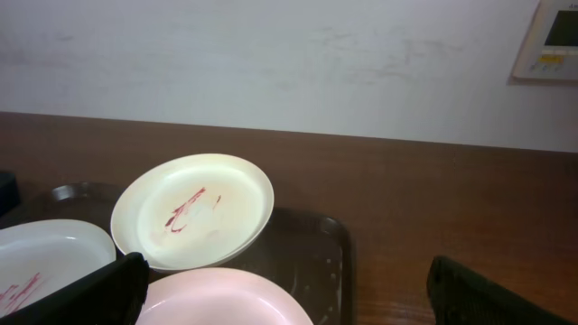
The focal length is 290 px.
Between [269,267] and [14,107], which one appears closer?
[269,267]

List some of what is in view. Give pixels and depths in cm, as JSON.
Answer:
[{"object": "pinkish plate", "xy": [226, 298], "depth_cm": 26.3}, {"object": "white plate", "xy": [192, 209], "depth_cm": 36.5}, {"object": "tray", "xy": [315, 253], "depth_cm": 32.7}]

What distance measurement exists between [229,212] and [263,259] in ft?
0.253

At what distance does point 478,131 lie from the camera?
59.4cm

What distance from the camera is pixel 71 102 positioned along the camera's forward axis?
2.182 feet

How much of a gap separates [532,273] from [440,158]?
0.266 meters

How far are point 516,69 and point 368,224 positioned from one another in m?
0.428

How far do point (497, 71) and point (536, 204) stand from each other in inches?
10.17

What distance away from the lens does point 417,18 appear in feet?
1.690

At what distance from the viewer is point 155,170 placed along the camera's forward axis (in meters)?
0.398

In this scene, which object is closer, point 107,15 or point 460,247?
point 460,247

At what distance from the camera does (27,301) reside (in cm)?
26.4

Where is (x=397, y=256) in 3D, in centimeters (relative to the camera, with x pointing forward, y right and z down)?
(32.7, 12.5, 10.7)

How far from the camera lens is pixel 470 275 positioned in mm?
76

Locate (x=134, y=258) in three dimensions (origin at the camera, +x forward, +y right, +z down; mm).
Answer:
(88, -46, 29)

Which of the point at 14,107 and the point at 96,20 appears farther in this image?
the point at 14,107

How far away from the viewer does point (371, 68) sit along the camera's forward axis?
22.11 inches

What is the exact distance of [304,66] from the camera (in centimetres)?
57.4
